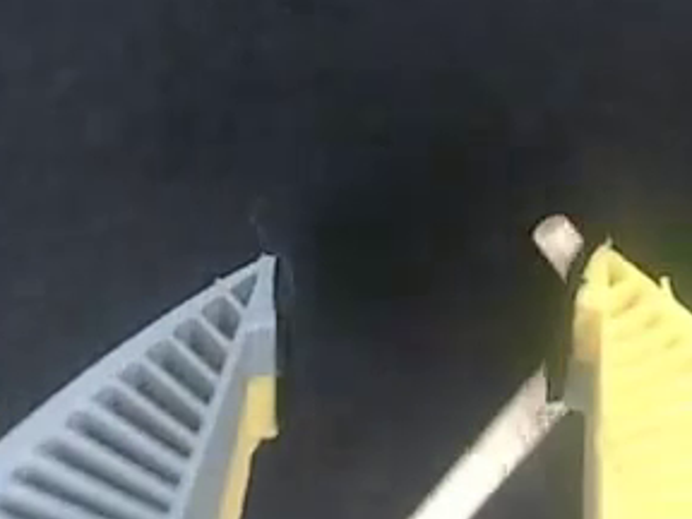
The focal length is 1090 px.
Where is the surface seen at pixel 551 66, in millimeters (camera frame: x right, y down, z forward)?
(21, -20, 110)

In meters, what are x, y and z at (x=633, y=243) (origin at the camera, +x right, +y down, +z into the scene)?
(0.033, -0.002, 0.124)

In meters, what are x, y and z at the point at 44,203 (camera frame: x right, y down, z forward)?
(-0.033, -0.006, 0.122)

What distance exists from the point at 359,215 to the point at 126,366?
0.102 ft

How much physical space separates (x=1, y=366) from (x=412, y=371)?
0.050 m

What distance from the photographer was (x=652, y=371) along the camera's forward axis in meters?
0.105

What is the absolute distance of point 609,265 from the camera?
0.122 metres

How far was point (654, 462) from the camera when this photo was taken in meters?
0.095

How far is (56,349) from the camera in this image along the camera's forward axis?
135mm

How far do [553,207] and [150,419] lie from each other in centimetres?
4.9

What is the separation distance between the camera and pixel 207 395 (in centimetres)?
10.8

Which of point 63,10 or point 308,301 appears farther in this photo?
point 308,301

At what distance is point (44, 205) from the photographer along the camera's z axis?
12.3cm

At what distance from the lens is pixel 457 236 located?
12.4 cm

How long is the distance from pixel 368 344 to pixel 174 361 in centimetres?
3.1

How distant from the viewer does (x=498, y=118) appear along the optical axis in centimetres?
11.4

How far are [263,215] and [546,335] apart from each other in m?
0.037

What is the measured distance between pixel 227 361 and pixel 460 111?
0.114 ft

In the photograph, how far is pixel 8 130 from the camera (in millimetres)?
117

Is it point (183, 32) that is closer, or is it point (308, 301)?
point (183, 32)
